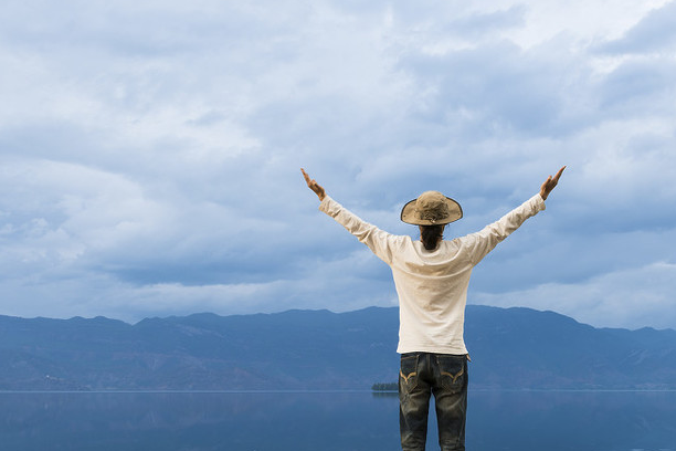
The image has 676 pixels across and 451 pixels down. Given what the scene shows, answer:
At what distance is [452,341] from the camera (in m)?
8.96

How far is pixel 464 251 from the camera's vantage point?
895 centimetres

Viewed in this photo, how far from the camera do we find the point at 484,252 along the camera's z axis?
29.9ft

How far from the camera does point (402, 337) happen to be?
31.0 ft

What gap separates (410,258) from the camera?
9.15 metres

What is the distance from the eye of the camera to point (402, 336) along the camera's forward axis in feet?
31.0

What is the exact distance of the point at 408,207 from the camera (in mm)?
9292

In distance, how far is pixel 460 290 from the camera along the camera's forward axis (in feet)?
30.1
